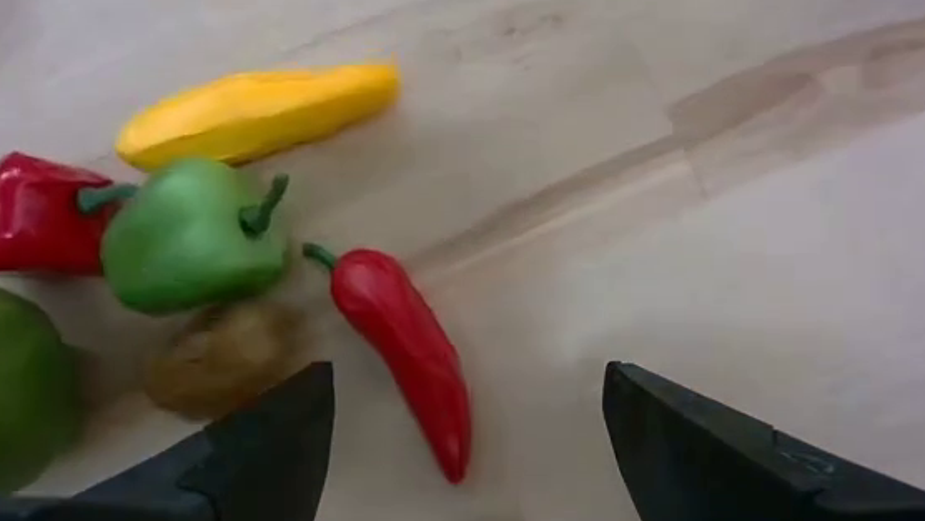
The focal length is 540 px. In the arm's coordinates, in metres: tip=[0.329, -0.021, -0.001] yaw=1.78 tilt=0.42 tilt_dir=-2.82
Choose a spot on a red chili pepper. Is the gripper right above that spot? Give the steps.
Red chili pepper: at (381, 307)
Going straight down, the gripper lands at: (471, 380)
Gap right in the image: about -0.018 m
Gap up in the image: about 0.015 m
Image right, in the arm's axes = (cos(yaw), sin(yaw)) = (cos(1.78), sin(1.78)) = (-0.208, 0.978)
Image up, in the arm's axes = (-sin(yaw), cos(yaw)) = (-0.978, -0.208)
Move = gap right * image right + gap up * image up = -0.018 * (-0.208, 0.978) + 0.015 * (-0.978, -0.208) = (-0.011, -0.021) m
Goal = tip + move = (0.329, -0.021) + (-0.011, -0.021) = (0.318, -0.042) m
Distance to move = sqrt((-0.011)^2 + (-0.021)^2) = 0.024 m
Lined up (within 0.02 m)? 0.024 >= 0.02, so no
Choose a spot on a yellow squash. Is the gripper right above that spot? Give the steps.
Yellow squash: at (230, 120)
Going straight down, the gripper lands at: (471, 380)
Gap right in the image: about -0.050 m
Gap up in the image: about 0.055 m
Image right, in the arm's axes = (cos(yaw), sin(yaw)) = (cos(1.78), sin(1.78)) = (-0.208, 0.978)
Image up, in the arm's axes = (-sin(yaw), cos(yaw)) = (-0.978, -0.208)
Move = gap right * image right + gap up * image up = -0.050 * (-0.208, 0.978) + 0.055 * (-0.978, -0.208) = (-0.043, -0.060) m
Goal = tip + move = (0.329, -0.021) + (-0.043, -0.060) = (0.286, -0.081) m
Distance to move = sqrt((-0.043)^2 + (-0.060)^2) = 0.074 m
Lined up (within 0.02 m)? 0.074 >= 0.02, so no
